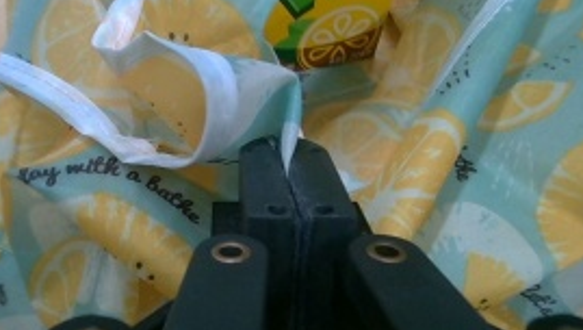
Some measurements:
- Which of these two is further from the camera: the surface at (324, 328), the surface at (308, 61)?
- the surface at (308, 61)
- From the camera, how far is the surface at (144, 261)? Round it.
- ~4 inches
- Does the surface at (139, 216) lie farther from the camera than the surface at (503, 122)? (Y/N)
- N
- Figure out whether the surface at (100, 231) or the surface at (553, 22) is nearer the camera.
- the surface at (100, 231)
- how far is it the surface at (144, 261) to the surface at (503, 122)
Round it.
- ~4 inches
